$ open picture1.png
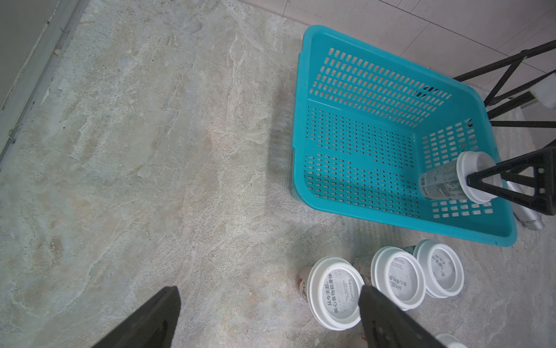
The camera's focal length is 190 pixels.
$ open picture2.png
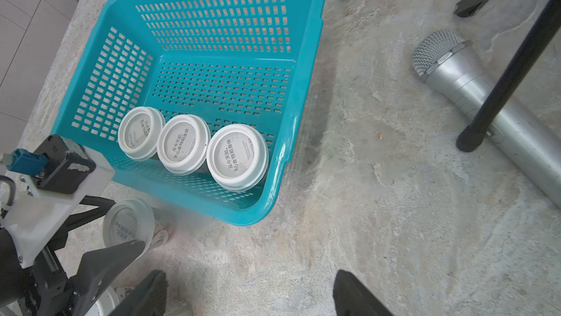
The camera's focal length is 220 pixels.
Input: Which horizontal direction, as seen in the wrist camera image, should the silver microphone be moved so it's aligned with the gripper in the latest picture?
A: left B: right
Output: A: left
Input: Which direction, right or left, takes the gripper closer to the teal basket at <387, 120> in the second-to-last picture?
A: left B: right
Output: B: right
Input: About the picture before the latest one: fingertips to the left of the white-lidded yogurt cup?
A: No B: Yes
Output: B: Yes
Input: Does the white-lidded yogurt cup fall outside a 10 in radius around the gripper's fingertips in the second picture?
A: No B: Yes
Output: A: No
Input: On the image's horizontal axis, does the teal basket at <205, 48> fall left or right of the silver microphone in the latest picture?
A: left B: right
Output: A: left
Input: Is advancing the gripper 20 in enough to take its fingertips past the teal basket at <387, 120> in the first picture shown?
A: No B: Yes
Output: B: Yes
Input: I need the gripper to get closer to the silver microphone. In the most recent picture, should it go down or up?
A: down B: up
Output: B: up
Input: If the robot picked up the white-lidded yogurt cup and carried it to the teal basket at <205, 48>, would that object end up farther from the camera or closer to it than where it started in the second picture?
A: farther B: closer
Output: A: farther
